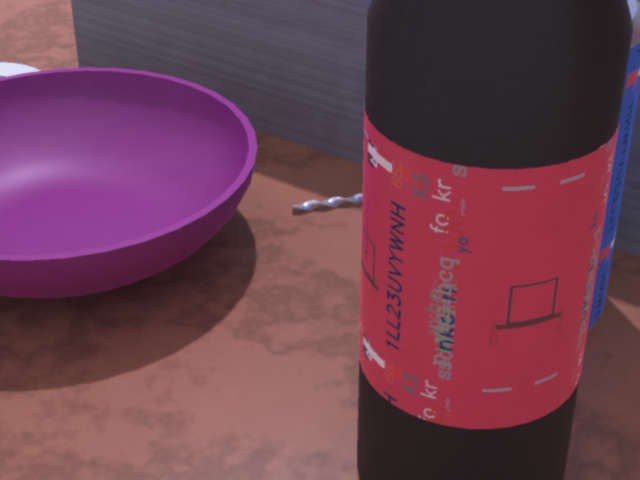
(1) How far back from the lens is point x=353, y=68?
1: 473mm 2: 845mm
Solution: 1
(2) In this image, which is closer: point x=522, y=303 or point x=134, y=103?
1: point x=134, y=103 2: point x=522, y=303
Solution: 2
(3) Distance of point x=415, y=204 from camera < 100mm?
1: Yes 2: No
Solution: 2
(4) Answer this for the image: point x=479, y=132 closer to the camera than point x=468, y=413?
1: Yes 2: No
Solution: 1
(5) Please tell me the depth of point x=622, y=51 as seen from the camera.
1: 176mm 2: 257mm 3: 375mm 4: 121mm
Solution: 2
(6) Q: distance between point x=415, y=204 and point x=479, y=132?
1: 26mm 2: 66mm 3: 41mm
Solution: 1
